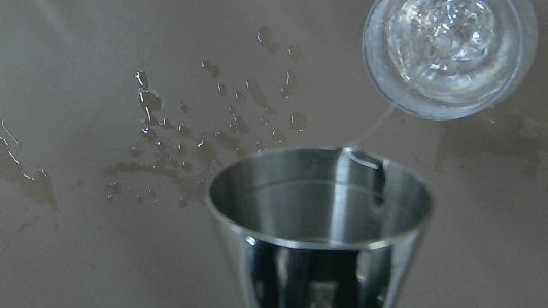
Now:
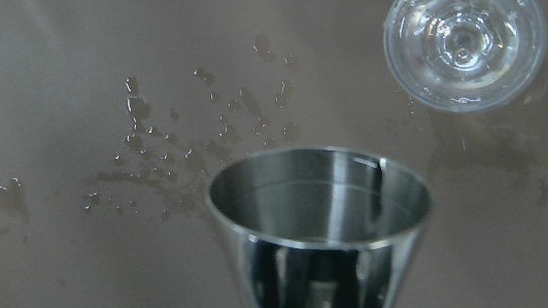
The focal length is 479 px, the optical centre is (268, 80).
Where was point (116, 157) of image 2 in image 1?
[133, 148]
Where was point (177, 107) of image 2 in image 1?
[187, 100]
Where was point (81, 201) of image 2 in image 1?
[104, 190]
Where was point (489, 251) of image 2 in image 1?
[499, 237]
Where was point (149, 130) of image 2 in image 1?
[162, 122]
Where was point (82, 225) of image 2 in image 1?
[106, 213]
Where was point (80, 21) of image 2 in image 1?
[90, 17]
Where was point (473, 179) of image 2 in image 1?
[481, 166]
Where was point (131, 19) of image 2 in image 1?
[138, 14]
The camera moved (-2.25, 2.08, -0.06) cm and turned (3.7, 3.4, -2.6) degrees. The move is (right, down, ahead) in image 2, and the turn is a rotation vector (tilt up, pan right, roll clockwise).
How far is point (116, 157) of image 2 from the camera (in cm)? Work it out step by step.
Match in image 1: (133, 148)
Lens distortion: small
With the camera's turn undone = (133, 148) rotated by (-3.7, -3.4, 2.6) degrees = (96, 174)
Disparity in x = 96 - 116 = -20 px
Pixels from centre = 96 - 268 = -172 px
Depth = (focal length * move right - pixels from centre * move ahead) / disparity = (479 * (-2.25) - (-172) * (-0.06)) / (-20) = (-1077.75 - 10.32) / (-20) = -1088.07 / (-20) = 54.4 cm
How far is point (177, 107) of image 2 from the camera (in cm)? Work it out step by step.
Match in image 1: (187, 100)
Lens distortion: small
With the camera's turn undone = (187, 100) rotated by (-3.7, -3.4, 2.6) degrees = (155, 127)
Disparity in x = 155 - 177 = -22 px
Pixels from centre = 155 - 268 = -113 px
Depth = (focal length * move right - pixels from centre * move ahead) / disparity = (479 * (-2.25) - (-113) * (-0.06)) / (-22) = (-1077.75 - 6.78) / (-22) = -1084.53 / (-22) = 49.3 cm
